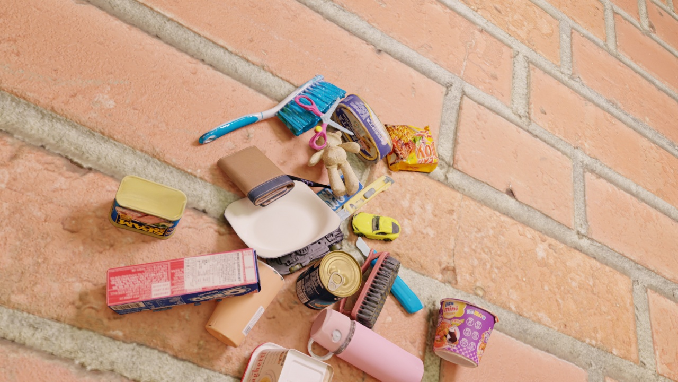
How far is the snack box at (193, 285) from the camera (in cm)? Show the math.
Edge pixels: (106, 292), (258, 270)
Real size across the line of sight ≈ 22.0 cm
Size in pixels = √((258 - 106)² + (292 - 270)²) = 154 px
Focal length ≈ 490 px
Depth = focal length · real size / size in pixels = 490 · 22.0 / 154 = 70.0 cm
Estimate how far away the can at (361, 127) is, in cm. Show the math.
Edge pixels: (341, 100), (383, 157)
Real size across the line of sight ≈ 14.7 cm
Size in pixels = √((383 - 341)² + (157 - 100)²) = 71 px
Depth = focal length · real size / size in pixels = 490 · 14.7 / 71 = 101.5 cm
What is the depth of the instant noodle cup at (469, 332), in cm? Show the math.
Edge pixels: (472, 303), (447, 360)
Real size across the line of sight ≈ 11.6 cm
Size in pixels = √((472 - 447)² + (360 - 303)²) = 62 px
Depth = focal length · real size / size in pixels = 490 · 11.6 / 62 = 91.7 cm
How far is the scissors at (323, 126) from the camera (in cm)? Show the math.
Edge pixels: (299, 95), (321, 149)
Real size across the line of sight ≈ 11.2 cm
Size in pixels = √((321 - 299)² + (149 - 95)²) = 58 px
Depth = focal length · real size / size in pixels = 490 · 11.2 / 58 = 94.6 cm
